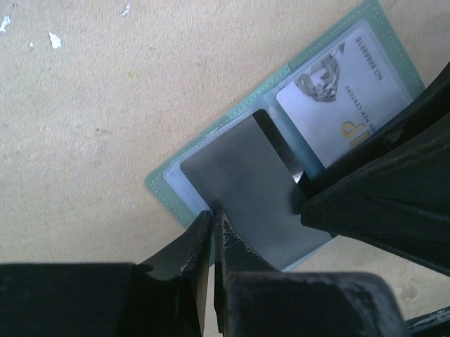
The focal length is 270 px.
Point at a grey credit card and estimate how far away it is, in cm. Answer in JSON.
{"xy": [244, 173], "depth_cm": 15.1}
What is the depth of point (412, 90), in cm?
15.4
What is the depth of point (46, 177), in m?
0.14
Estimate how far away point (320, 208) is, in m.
0.13
